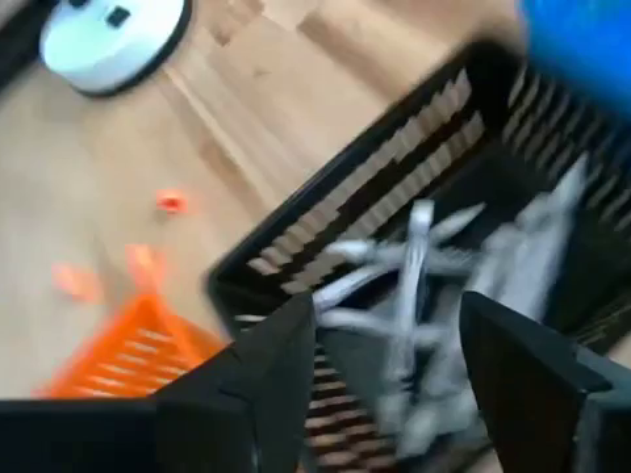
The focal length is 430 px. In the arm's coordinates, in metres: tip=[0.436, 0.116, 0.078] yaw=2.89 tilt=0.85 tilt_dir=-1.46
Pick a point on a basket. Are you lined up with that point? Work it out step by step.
Basket: pixel (479, 142)
Spot straight below the gripper: (447, 348)
Error right in the picture ≈ 0.022 m
Error up in the picture ≈ 0.094 m
Picture right, in the arm's axes = (cos(yaw), sin(yaw)) = (cos(2.89), sin(2.89)) = (-0.969, 0.249)
Picture up, in the arm's axes = (-sin(yaw), cos(yaw)) = (-0.249, -0.969)
Move = error right · picture right + error up · picture up = 0.022 · (-0.969, 0.249) + 0.094 · (-0.249, -0.969) = (-0.045, -0.086) m
New position = tip + move = (0.436, 0.116) + (-0.045, -0.086) = (0.391, 0.030) m
Distance to move = √((-0.045)² + (-0.086)²) = 0.097 m
Lined up (within 0.02 m)? 0.097 ≥ 0.02, so no
